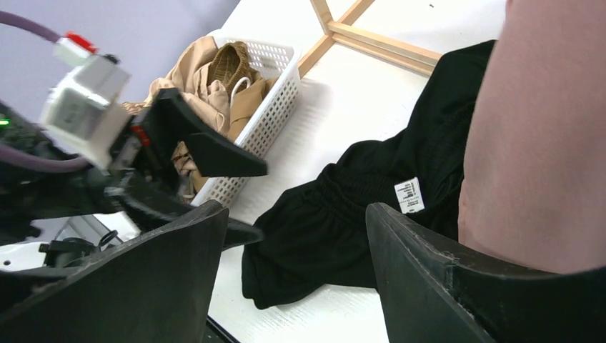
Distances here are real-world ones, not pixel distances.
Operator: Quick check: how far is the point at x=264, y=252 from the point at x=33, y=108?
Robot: Around 56.4 cm.
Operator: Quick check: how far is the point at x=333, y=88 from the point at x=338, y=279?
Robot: Around 33.3 cm.
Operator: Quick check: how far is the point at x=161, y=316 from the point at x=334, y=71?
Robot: Around 54.9 cm.
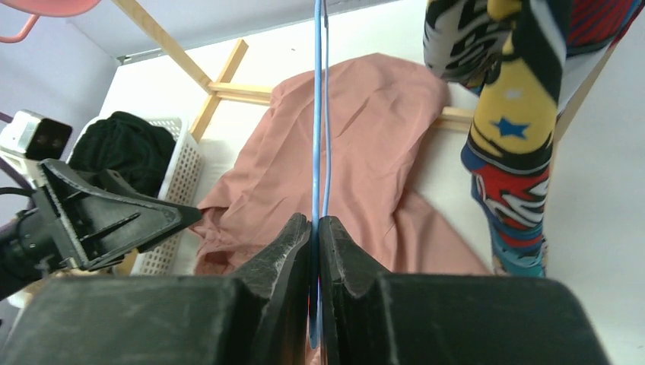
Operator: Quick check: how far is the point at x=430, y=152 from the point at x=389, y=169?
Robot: Around 9.0 cm.
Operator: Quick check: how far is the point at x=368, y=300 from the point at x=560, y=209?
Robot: Around 46.1 cm.
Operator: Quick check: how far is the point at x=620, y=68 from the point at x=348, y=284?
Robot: Around 57.0 cm.
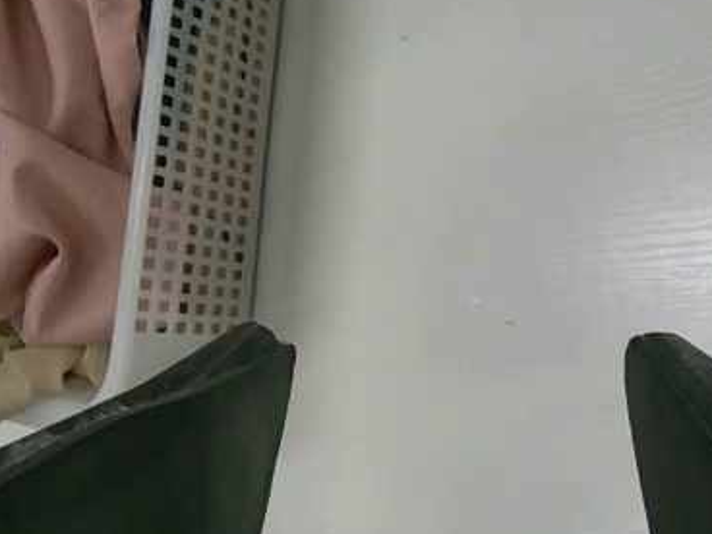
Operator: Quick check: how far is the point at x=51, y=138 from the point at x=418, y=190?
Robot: Around 18.2 cm.
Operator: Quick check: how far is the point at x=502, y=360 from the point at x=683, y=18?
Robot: Around 17.0 cm.
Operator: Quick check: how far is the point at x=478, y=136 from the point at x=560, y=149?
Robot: Around 4.9 cm.
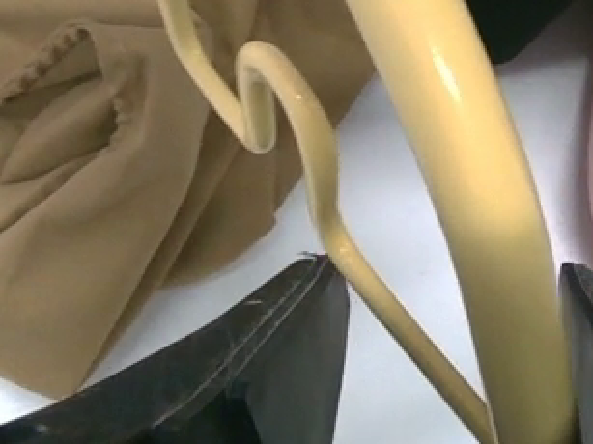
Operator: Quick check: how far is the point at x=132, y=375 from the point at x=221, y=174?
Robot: Around 22.9 cm.
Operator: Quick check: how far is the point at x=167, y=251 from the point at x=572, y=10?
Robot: Around 24.9 cm.
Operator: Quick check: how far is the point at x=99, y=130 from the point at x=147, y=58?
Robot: Around 2.5 cm.
